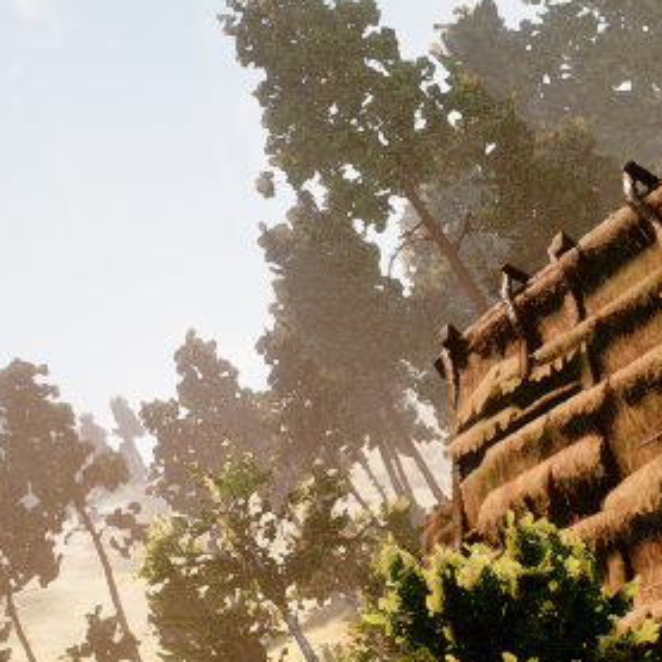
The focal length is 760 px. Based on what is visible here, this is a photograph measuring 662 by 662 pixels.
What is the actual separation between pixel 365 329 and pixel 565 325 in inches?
2421

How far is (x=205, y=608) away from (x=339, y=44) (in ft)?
154

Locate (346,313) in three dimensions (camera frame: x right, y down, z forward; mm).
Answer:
(1029, -1403, 75531)

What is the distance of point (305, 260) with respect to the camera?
247ft

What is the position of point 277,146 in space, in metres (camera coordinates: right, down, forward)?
(-5.28, -16.13, 70.06)

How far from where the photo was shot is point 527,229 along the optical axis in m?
65.4

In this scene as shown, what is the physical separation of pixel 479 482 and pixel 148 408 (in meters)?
64.9

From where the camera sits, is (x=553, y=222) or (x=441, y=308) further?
(x=441, y=308)

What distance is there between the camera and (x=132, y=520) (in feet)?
213

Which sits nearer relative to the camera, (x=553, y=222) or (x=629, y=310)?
(x=629, y=310)

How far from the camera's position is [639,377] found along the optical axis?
808cm

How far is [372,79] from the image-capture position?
63337 millimetres

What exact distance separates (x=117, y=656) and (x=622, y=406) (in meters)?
52.3

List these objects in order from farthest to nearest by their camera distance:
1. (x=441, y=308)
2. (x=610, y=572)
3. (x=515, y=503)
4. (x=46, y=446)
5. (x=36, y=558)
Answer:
(x=441, y=308) → (x=46, y=446) → (x=36, y=558) → (x=515, y=503) → (x=610, y=572)

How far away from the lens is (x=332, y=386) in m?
70.7

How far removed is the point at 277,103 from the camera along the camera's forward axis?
69814 millimetres

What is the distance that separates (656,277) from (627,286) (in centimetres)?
52

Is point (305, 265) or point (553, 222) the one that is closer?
point (553, 222)

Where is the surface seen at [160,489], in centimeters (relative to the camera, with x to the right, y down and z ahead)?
(-1618, 1496, 6877)

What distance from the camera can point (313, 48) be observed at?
2571 inches

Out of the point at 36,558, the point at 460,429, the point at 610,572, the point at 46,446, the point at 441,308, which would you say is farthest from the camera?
the point at 441,308

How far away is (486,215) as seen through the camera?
210 feet

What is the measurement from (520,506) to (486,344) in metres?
3.00
